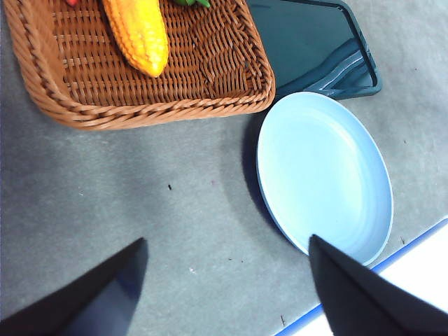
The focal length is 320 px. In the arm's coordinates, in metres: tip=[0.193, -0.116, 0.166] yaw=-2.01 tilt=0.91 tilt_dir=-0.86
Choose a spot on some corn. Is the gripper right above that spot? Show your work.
Corn: at (136, 20)
Spot straight below the gripper: (140, 283)
Offset right in the picture ≈ -0.042 m
Offset up in the picture ≈ 0.188 m
Picture right, in the arm's axes = (cos(yaw), sin(yaw)) = (cos(-2.01), sin(-2.01)) = (-0.425, -0.905)
Picture up, in the arm's axes = (-sin(yaw), cos(yaw)) = (0.905, -0.425)
Move = offset right × picture right + offset up × picture up = -0.042 × (-0.425, -0.905) + 0.188 × (0.905, -0.425) = (0.188, -0.042) m
Goal = tip + move = (0.193, -0.116) + (0.188, -0.042) = (0.381, -0.158) m
Length of the move = √(0.188² + (-0.042)²) = 0.193 m
Lined up (within 0.02 m)? 0.193 ≥ 0.02, so no
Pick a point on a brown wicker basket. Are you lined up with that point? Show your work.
Brown wicker basket: at (218, 75)
Spot straight below the gripper: (140, 283)
Offset right in the picture ≈ 0.045 m
Offset up in the picture ≈ 0.193 m
Picture right, in the arm's axes = (cos(yaw), sin(yaw)) = (cos(-2.01), sin(-2.01)) = (-0.425, -0.905)
Picture up, in the arm's axes = (-sin(yaw), cos(yaw)) = (0.905, -0.425)
Move = offset right × picture right + offset up × picture up = 0.045 × (-0.425, -0.905) + 0.193 × (0.905, -0.425) = (0.156, -0.123) m
Goal = tip + move = (0.193, -0.116) + (0.156, -0.123) = (0.349, -0.239) m
Length of the move = √(0.156² + (-0.123)²) = 0.199 m
Lined up (within 0.02 m)? 0.199 ≥ 0.02, so no
